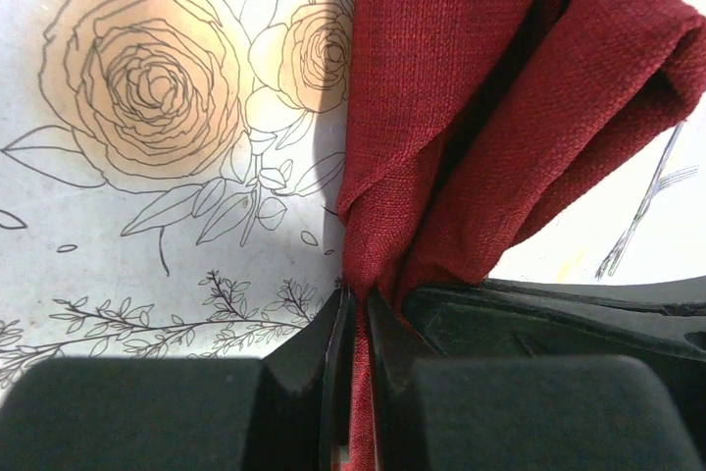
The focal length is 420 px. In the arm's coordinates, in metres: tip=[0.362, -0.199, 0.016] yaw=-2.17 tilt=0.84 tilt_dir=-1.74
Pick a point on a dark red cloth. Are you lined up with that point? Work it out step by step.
Dark red cloth: at (513, 92)
Going straight down, the gripper lands at: (348, 287)
Gap right in the picture ≈ 0.029 m
Gap up in the picture ≈ 0.069 m
Picture right, in the arm's axes = (cos(yaw), sin(yaw)) = (cos(-2.17), sin(-2.17)) = (-0.564, -0.826)
Picture up, in the arm's axes = (-sin(yaw), cos(yaw)) = (0.826, -0.564)
Move = gap right × picture right + gap up × picture up = 0.029 × (-0.564, -0.826) + 0.069 × (0.826, -0.564) = (0.041, -0.063) m
Target = tip + move = (0.362, -0.199) + (0.041, -0.063) = (0.403, -0.262) m
Distance to move = √(0.041² + (-0.063)²) = 0.075 m
Lined up (within 0.02 m)? 0.075 ≥ 0.02, so no
